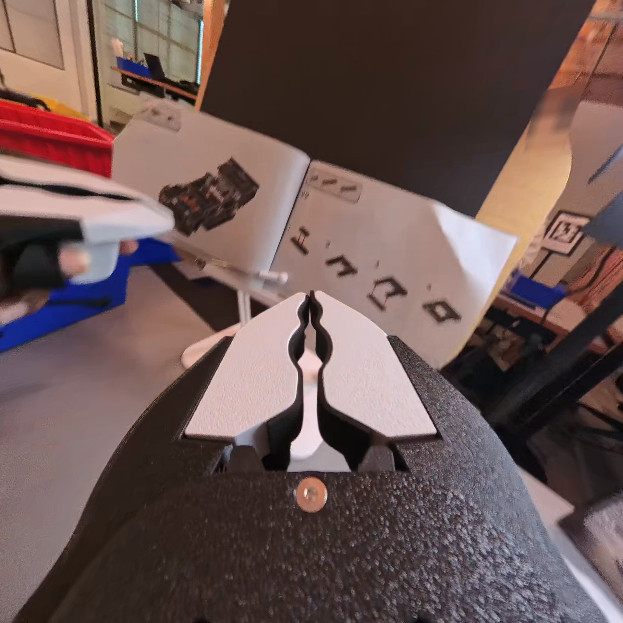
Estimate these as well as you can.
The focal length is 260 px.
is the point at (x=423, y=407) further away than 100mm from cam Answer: No.
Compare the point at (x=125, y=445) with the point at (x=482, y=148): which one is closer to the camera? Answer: The point at (x=125, y=445).
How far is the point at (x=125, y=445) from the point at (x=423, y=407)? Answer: Approximately 75mm.
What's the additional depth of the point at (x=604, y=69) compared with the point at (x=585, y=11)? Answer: Approximately 2994mm.
